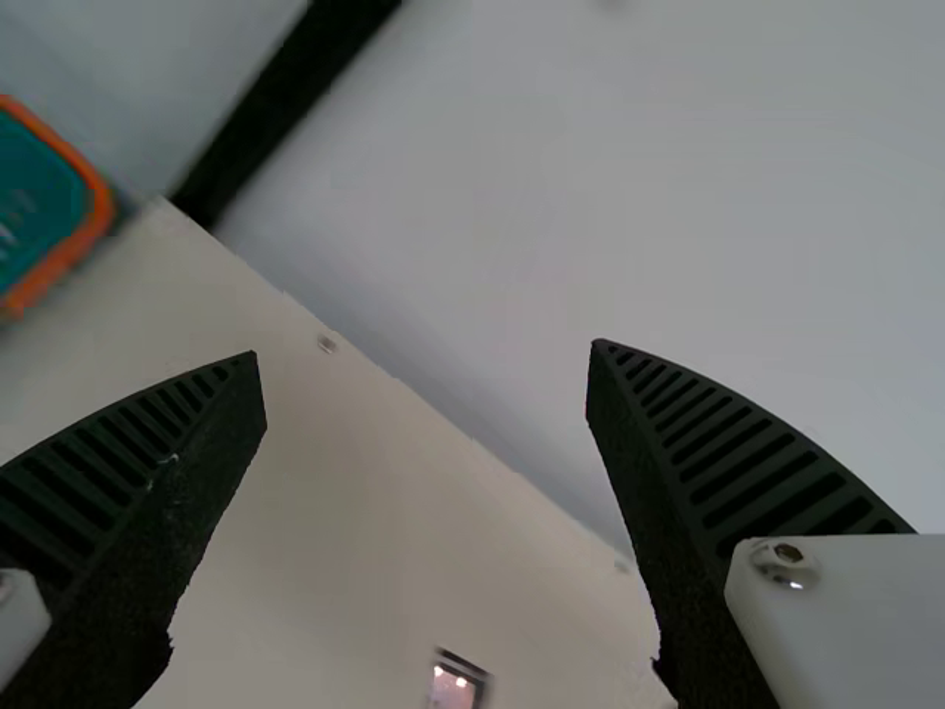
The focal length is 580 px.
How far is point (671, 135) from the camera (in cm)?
43.5
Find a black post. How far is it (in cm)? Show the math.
Location: (281, 112)
Edge pixels: (257, 76), (304, 116)
Size in the image = sqrt((304 - 257)**2 + (116 - 76)**2) = 62 px
Actual size ~ 4.6 cm
Distance = focal length * actual size / size in the image = 580 * 4.6 / 62 = 43.0 cm
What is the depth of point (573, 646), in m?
0.637
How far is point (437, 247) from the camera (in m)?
0.540
